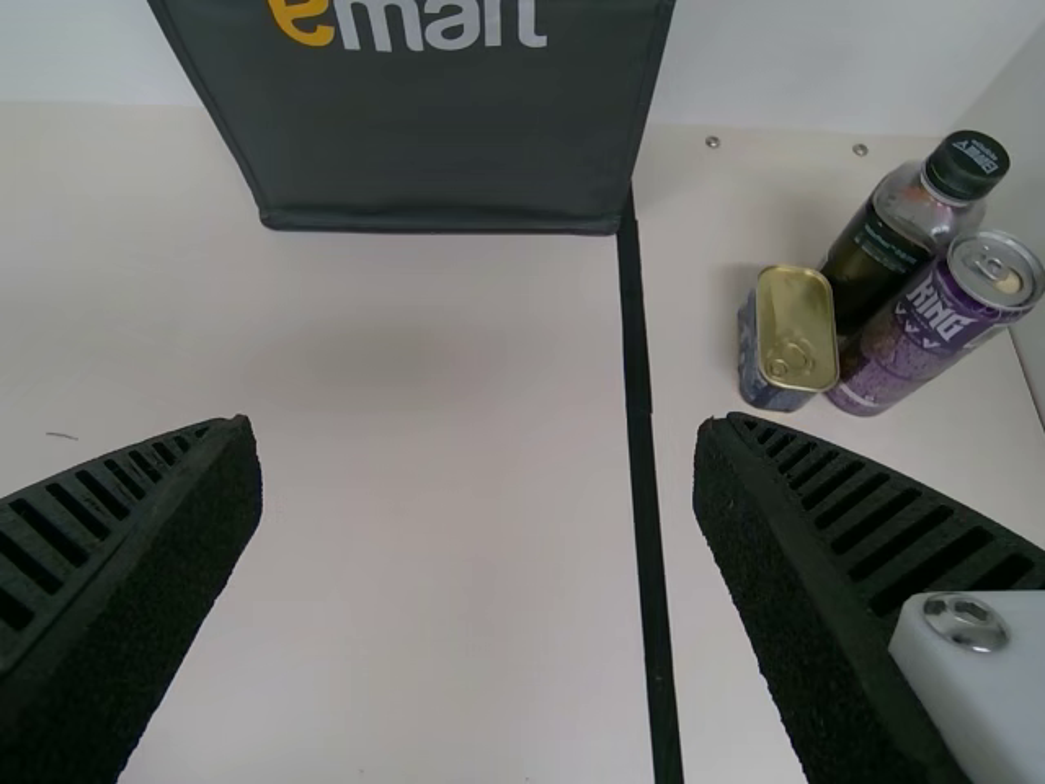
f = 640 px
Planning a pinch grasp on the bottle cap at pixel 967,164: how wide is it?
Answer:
1.6 inches
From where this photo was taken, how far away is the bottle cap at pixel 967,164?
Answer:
14.5 inches
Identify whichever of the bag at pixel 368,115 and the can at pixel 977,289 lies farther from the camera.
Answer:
The bag
